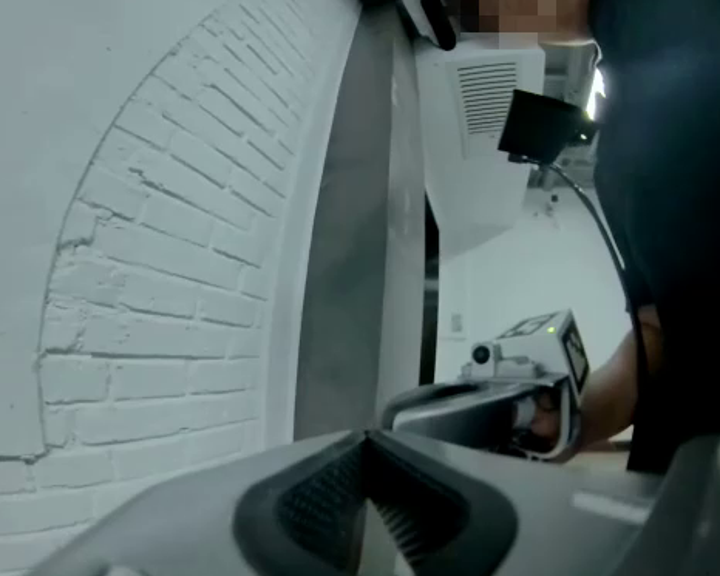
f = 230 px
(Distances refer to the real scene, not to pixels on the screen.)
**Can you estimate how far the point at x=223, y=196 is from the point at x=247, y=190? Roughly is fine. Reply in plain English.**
~60 millimeters

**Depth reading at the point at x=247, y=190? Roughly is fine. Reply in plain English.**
Looks like 426 millimeters.

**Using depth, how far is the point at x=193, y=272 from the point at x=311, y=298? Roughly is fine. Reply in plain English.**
That's roughly 255 millimeters.

